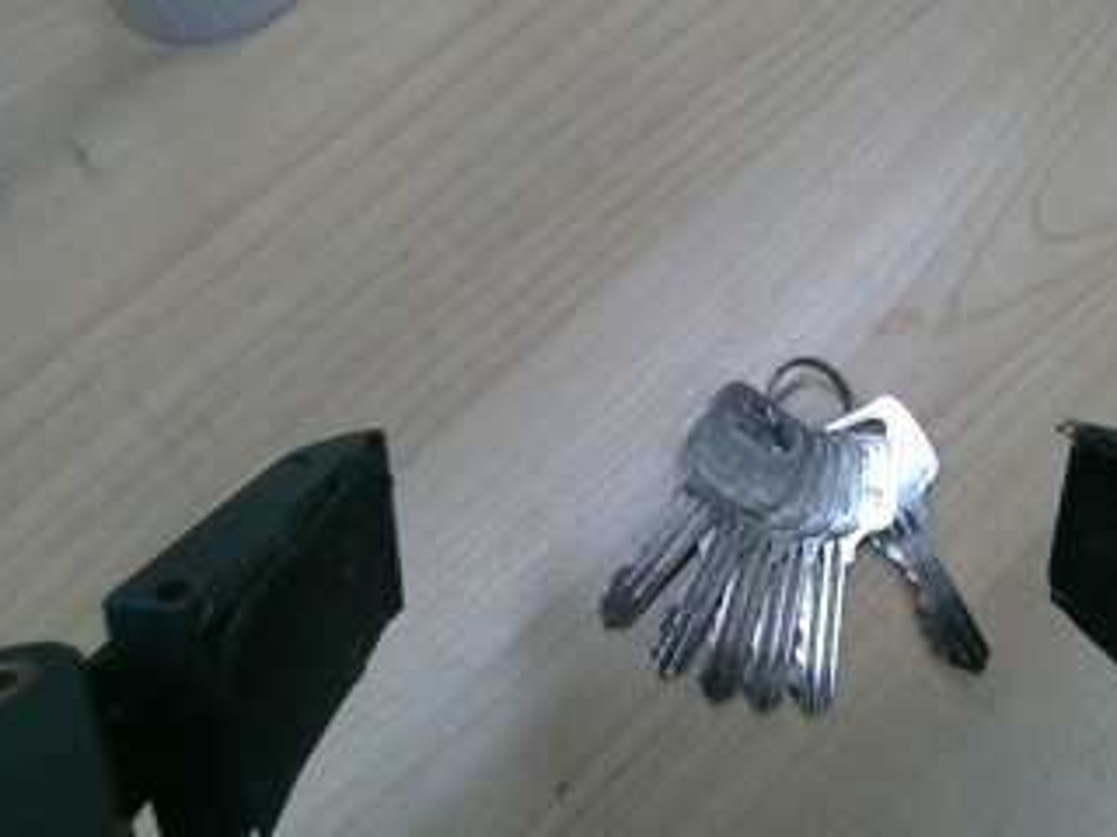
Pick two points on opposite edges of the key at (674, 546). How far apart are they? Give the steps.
Physical span ≈ 4.7 cm
Endpoints: (615, 626), (766, 425)
Span in pixels = √((766 - 615)² + (626 - 425)²) = 251 px
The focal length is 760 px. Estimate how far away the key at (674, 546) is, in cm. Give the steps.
Depth = focal length · physical span / span in pixels = 760 · 4.7 / 251 = 14.2 cm
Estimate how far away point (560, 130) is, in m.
0.172
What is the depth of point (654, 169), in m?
0.168
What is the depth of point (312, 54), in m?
0.183
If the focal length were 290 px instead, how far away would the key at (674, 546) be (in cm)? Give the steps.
Depth = focal length · physical span / span in pixels = 290 · 4.7 / 251 = 5.4 cm
